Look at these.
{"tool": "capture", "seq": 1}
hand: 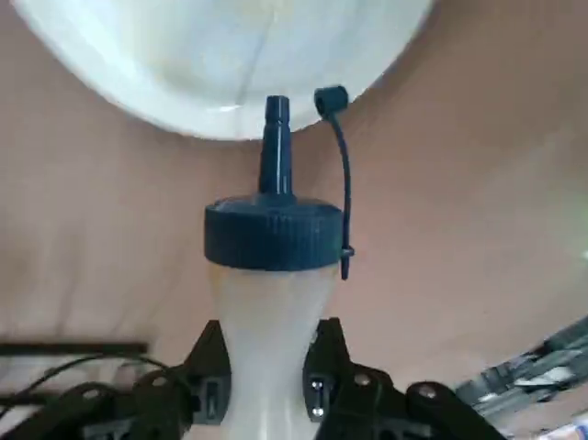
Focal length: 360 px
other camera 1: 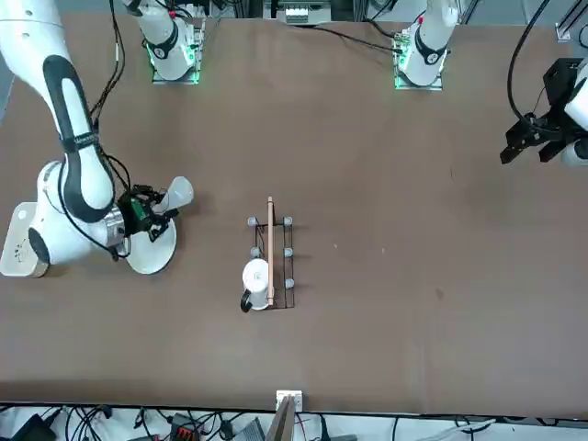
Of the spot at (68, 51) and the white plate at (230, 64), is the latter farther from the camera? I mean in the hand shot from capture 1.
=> yes
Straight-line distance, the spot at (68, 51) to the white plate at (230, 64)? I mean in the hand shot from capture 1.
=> 74 mm
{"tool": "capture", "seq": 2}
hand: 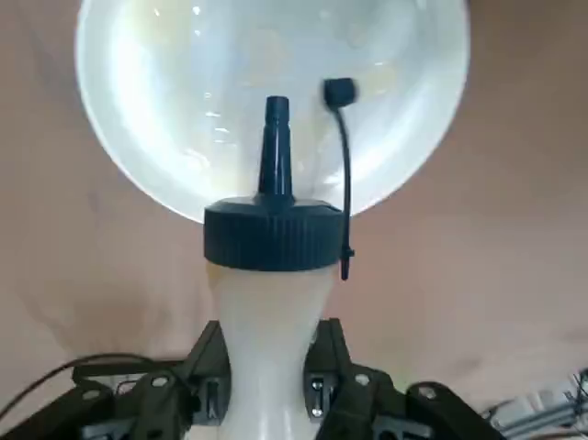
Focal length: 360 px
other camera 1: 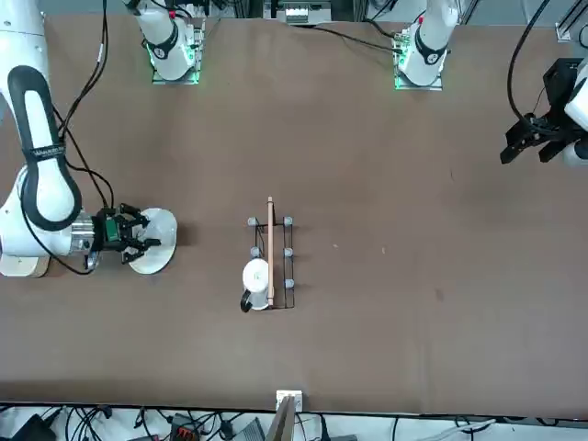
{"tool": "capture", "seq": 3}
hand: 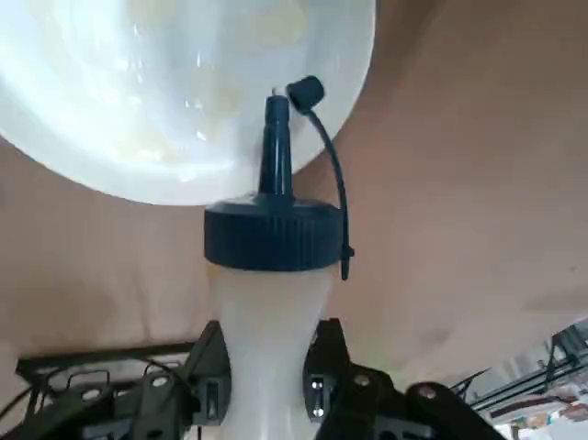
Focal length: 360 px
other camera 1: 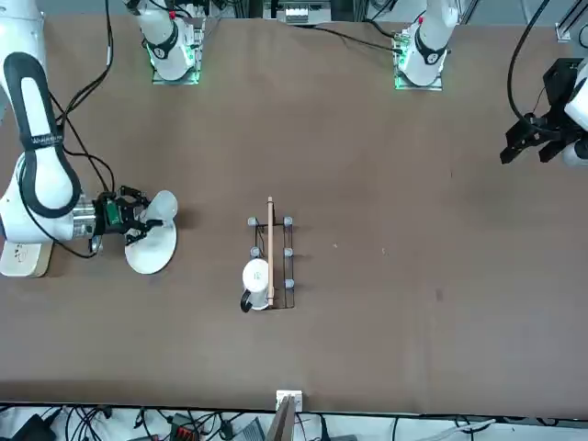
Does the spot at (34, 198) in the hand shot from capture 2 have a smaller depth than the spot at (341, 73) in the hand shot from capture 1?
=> no
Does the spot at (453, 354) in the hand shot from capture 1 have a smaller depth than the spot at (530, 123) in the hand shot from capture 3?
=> no
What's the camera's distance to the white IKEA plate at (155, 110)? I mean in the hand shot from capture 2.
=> 184 mm
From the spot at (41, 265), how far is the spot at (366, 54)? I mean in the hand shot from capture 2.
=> 281 mm
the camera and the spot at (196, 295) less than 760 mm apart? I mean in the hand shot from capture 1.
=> yes
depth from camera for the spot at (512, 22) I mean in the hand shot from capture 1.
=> 211 mm
